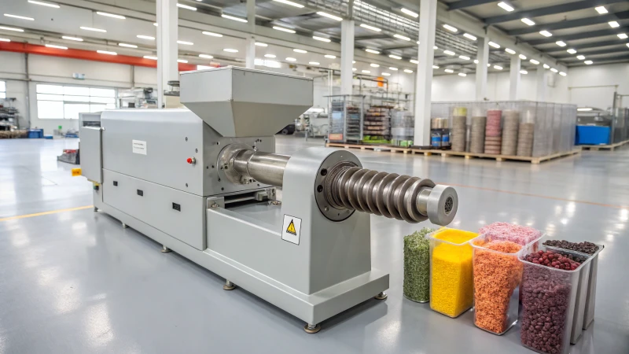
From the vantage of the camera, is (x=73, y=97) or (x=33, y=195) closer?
(x=33, y=195)

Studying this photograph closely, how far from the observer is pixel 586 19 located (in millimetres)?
13773

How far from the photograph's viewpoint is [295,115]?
2334 millimetres

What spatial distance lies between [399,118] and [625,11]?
7964 millimetres

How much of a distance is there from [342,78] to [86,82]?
12.8m

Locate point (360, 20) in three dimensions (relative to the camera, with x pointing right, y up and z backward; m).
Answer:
(1.52, 5.17, -12.98)

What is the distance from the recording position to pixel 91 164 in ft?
12.0

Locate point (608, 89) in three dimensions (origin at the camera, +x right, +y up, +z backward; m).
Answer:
(16.28, 4.85, -21.67)

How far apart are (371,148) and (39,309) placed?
10.8m

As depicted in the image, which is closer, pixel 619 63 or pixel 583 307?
pixel 583 307

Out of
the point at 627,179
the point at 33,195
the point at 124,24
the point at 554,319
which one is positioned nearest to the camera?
the point at 554,319

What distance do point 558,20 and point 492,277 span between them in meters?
16.1

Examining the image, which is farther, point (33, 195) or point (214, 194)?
point (33, 195)

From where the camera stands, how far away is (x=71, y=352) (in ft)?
5.03

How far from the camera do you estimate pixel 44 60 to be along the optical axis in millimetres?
16969

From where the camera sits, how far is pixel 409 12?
12.6 meters

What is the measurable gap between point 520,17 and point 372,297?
14148mm

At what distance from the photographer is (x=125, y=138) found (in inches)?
122

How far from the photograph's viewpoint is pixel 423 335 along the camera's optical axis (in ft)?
5.56

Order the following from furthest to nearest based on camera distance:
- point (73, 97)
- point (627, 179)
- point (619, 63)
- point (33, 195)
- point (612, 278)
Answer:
point (619, 63) > point (73, 97) > point (627, 179) > point (33, 195) > point (612, 278)

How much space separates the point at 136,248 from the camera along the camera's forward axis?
278 centimetres

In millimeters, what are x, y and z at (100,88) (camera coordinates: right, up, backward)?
(-10362, 4278, -18953)

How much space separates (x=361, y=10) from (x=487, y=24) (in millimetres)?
5165
